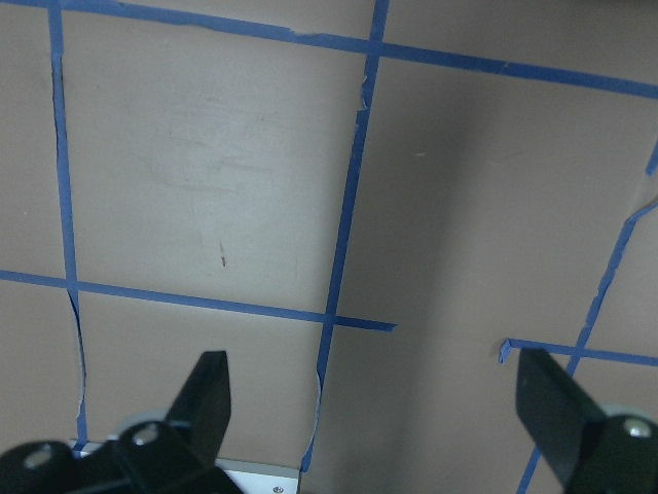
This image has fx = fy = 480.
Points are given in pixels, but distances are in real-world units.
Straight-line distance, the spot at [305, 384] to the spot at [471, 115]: 11.6 in.
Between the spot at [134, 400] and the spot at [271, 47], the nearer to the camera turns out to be the spot at [271, 47].
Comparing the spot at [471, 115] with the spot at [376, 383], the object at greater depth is the spot at [376, 383].
